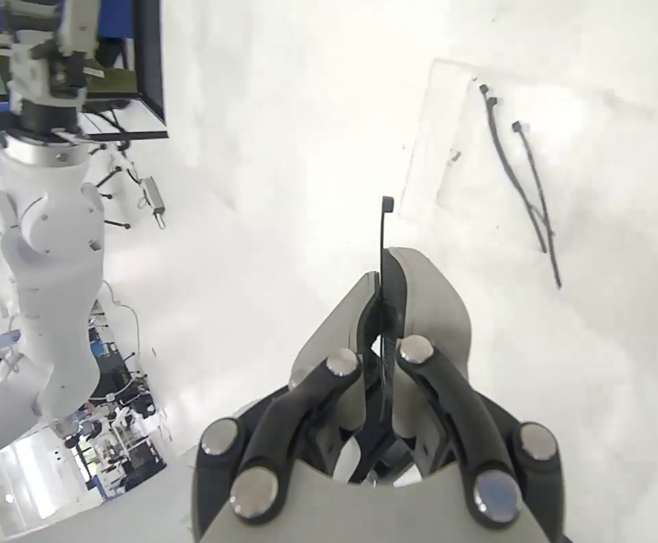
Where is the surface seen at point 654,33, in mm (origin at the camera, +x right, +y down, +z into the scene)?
(142, -105, 117)

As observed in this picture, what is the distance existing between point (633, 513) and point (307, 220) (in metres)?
0.342

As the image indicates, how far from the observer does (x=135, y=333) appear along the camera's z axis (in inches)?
163.35

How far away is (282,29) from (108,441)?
16.122ft

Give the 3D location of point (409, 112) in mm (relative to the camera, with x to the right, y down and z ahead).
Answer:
(57, -109, 218)

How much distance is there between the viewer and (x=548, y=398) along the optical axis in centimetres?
20.4

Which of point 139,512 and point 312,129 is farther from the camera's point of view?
point 139,512

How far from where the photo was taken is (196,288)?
2543mm

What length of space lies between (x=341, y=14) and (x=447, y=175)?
14.4 cm

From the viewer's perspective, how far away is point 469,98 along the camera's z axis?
0.186 meters

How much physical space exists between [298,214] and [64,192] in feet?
0.843

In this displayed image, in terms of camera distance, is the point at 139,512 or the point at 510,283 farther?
the point at 139,512

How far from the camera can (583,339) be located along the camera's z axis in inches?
6.99

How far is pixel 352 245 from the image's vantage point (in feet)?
0.978

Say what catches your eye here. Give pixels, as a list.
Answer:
- black zip tie (388,206)
- clear flat sheet (434,149)

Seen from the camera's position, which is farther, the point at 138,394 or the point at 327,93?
the point at 138,394

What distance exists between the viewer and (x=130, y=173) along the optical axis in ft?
9.297

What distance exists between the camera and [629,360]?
0.162 meters
